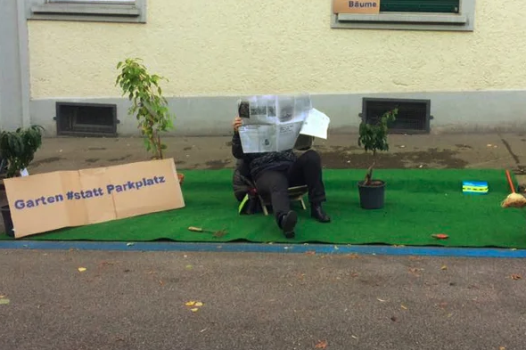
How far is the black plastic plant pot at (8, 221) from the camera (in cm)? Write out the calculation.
Endpoints: (4, 205), (10, 237)
Actual span ≈ 28.9 cm
Span in the image = √((10 − 4)² + (237 − 205)²) = 33 px
Focal length ≈ 560 px
Depth = focal length × actual span / span in the image = 560 × 28.9 / 33 = 490.4 cm
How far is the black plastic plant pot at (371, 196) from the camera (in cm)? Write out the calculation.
Endpoints: (372, 179), (372, 209)
Actual span ≈ 29.2 cm
Span in the image = 209 − 179 = 30 px
Depth = focal length × actual span / span in the image = 560 × 29.2 / 30 = 545.1 cm
